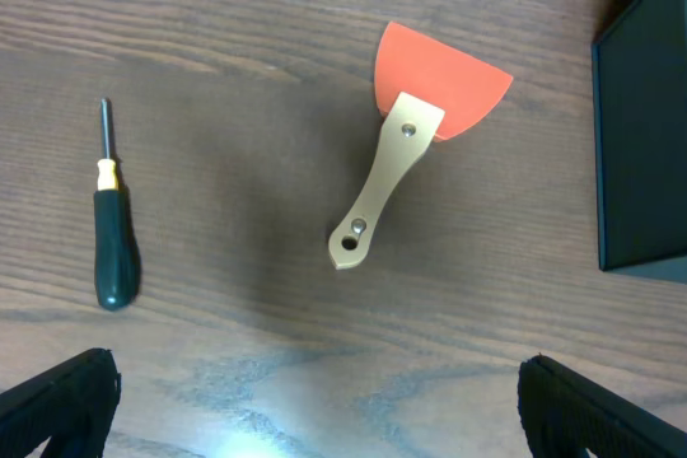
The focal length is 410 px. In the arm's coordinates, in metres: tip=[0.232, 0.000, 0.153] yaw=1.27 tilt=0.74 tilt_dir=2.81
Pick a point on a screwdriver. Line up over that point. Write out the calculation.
Screwdriver: pixel (116, 247)
Where the gripper would land: (311, 358)
Gap right in the image ~ -0.121 m
Gap up in the image ~ 0.065 m
Image right, in the arm's axes = (cos(yaw), sin(yaw)) = (cos(1.27), sin(1.27)) = (0.296, 0.955)
Image up, in the arm's axes = (-sin(yaw), cos(yaw)) = (-0.955, 0.296)
Move = gap right * image right + gap up * image up = -0.121 * (0.296, 0.955) + 0.065 * (-0.955, 0.296) = (-0.098, -0.096) m
New position = tip + move = (0.232, 0.000) + (-0.098, -0.096) = (0.134, -0.096) m
Length of the move = sqrt((-0.098)**2 + (-0.096)**2) = 0.137 m
Already lined up (within 0.02 m)? 0.137 >= 0.02, so no
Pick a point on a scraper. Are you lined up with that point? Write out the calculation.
Scraper: pixel (440, 89)
Where the gripper would land: (311, 358)
Gap right in the image ~ 0.089 m
Gap up in the image ~ 0.182 m
Image right, in the arm's axes = (cos(yaw), sin(yaw)) = (cos(1.27), sin(1.27)) = (0.296, 0.955)
Image up, in the arm's axes = (-sin(yaw), cos(yaw)) = (-0.955, 0.296)
Move = gap right * image right + gap up * image up = 0.089 * (0.296, 0.955) + 0.182 * (-0.955, 0.296) = (-0.147, 0.139) m
New position = tip + move = (0.232, 0.000) + (-0.147, 0.139) = (0.085, 0.139) m
Length of the move = sqrt((-0.147)**2 + 0.139**2) = 0.202 m
Lined up (within 0.02 m)? 0.202 >= 0.02, so no
